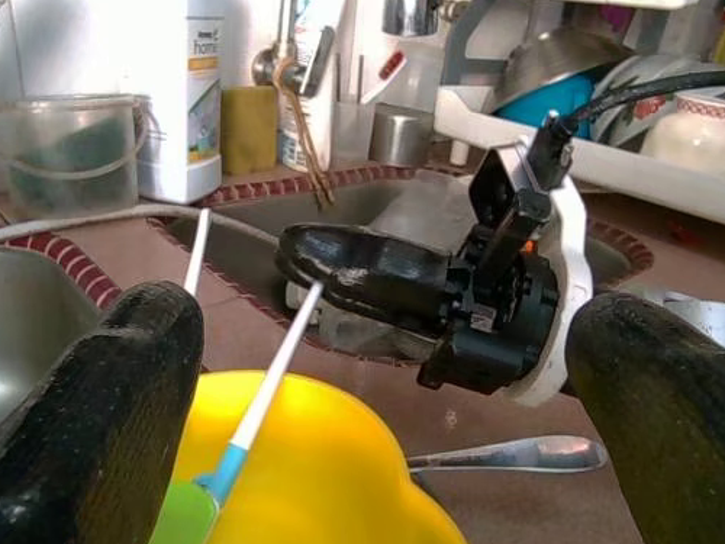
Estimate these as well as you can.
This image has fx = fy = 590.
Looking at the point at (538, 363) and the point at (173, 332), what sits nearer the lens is the point at (173, 332).
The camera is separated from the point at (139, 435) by 2.8 inches.
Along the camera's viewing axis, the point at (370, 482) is 7.9 inches out.
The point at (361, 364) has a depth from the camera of 13.2 inches.
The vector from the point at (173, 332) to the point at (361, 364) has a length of 9.9 inches.
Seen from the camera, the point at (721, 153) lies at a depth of 23.3 inches.
